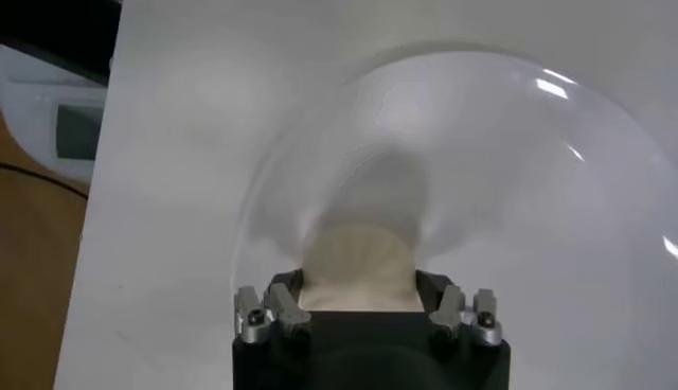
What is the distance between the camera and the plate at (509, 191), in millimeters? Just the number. 252
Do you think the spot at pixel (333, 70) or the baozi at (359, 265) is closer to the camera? baozi at (359, 265)
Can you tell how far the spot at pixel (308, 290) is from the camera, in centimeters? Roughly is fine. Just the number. 20
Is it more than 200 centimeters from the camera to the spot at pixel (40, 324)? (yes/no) no
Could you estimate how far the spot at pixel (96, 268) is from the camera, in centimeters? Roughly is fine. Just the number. 25
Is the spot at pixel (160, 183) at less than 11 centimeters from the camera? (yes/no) no
